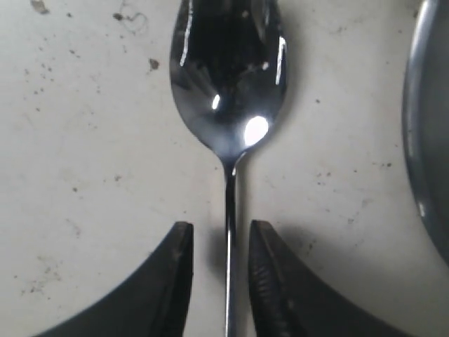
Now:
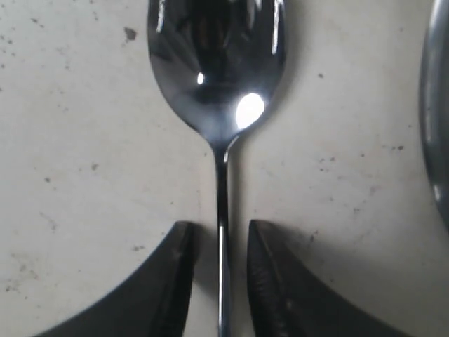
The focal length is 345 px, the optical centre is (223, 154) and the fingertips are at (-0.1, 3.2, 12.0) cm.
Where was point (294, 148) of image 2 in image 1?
[294, 164]
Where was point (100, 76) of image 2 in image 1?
[126, 99]
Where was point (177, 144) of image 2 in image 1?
[191, 159]
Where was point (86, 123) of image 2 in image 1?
[112, 140]
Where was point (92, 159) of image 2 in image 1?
[116, 171]
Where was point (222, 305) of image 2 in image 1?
[229, 306]
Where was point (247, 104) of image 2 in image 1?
[253, 125]
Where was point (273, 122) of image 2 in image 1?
[276, 141]
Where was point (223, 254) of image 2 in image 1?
[230, 258]
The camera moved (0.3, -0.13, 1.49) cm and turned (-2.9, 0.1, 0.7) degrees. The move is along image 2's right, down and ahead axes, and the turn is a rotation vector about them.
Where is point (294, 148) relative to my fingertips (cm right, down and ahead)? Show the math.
Match in image 1: (294, 164)
Lens distortion: small
Without the rotation = (294, 164) rotated by (2.9, -0.1, -0.7) degrees = (293, 146)
Shift in y = 146 - 148 = -2 px, too small to triangulate
Estimated depth ≈ 11.3 cm
Right of the camera = (x - centre x) × depth / focal length = (294 - 223) × 11.3 / 345 = 2.3 cm
Down from the camera = (y - centre y) × depth / focal length = (148 - 154) × 11.3 / 345 = -0.2 cm
From the fingertips = (right, down, depth) - fingertips = (2.3, -0.2, 11.3) - (-0.1, 3.2, 12.0) = (2.4, -3.4, -0.7) cm
Between the fingers? no
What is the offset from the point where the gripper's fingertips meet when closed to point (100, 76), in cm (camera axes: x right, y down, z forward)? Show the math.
Match in image 1: (126, 99)
Lens distortion: small
Without the rotation = (126, 99) rotated by (2.9, -0.1, -0.7) degrees = (124, 82)
Shift in x = 124 - 100 = 24 px
Pixels from centre = 124 - 223 = -99 px
Depth = (focal length × move right - pixels from centre × move ahead) / shift = (345 × 0.3 - (-99) × 1.49) / 24 = (103.5 - (-147.51)) / 24 = 251.01 / 24 = 10.5 cm
Right of the camera = (x - centre x) × depth / focal length = (100 - 223) × 10.5 / 345 = -3.7 cm
Down from the camera = (y - centre y) × depth / focal length = (76 - 154) × 10.5 / 345 = -2.4 cm
From the fingertips = (right, down, depth) - fingertips = (-3.7, -2.4, 10.5) - (-0.1, 3.2, 12.0) = (-3.6, -5.6, -1.5) cm
Between the fingers? no
